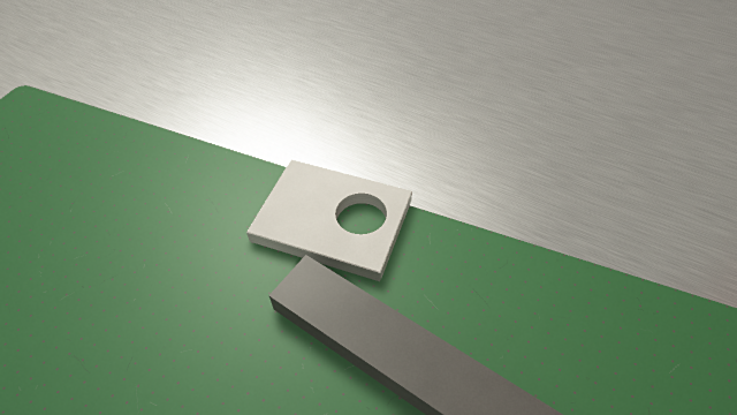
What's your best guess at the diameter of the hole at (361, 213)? 1.2 in
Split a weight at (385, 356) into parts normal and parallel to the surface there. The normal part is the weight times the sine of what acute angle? 90°
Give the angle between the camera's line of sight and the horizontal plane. 52°
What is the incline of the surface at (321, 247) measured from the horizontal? 1°
